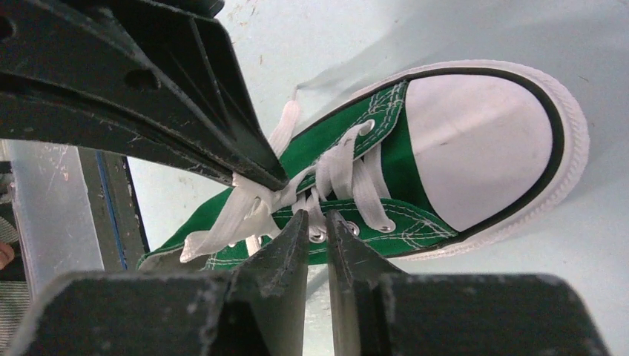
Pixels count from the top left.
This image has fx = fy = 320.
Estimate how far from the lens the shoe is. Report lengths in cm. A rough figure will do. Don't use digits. thirteen centimetres
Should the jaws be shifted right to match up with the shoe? yes
